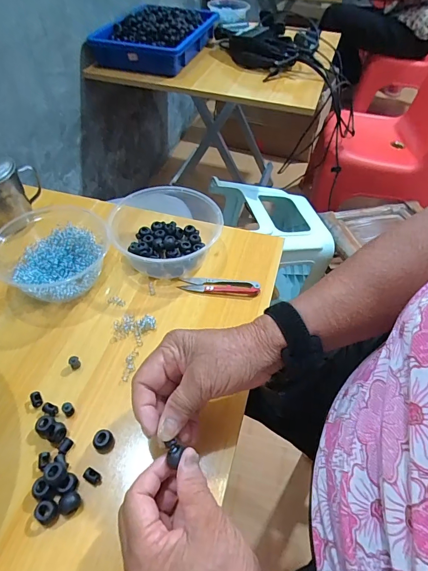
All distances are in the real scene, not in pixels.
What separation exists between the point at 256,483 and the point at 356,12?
1.781 metres

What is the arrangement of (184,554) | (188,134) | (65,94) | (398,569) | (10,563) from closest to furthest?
(398,569) → (184,554) → (10,563) → (65,94) → (188,134)

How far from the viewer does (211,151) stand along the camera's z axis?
147.8 centimetres

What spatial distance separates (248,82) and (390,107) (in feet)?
5.117

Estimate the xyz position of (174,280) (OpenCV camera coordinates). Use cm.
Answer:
(-5.1, -0.6, 46.2)

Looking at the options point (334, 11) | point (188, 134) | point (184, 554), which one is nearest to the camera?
point (184, 554)

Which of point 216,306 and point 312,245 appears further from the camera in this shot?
point 312,245

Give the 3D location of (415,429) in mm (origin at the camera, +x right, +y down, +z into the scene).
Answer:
(106, 76, 191)

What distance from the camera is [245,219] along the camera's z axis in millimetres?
1411

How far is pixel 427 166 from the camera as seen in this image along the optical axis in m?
1.007

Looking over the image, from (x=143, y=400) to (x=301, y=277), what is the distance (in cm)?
83.7

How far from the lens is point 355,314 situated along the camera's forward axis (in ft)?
0.984

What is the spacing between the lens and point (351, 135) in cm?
102.9

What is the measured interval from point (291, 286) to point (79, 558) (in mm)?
890

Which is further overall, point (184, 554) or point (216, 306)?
point (216, 306)

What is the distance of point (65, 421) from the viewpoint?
1.140 feet

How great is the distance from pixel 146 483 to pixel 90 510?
74 mm

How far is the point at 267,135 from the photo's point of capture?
158.6cm

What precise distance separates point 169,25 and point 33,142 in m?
0.438

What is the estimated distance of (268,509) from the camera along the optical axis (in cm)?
74.6

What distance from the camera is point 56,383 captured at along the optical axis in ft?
1.226

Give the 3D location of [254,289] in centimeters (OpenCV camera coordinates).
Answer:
(5.1, 0.5, 44.8)

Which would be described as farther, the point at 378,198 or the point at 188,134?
the point at 188,134
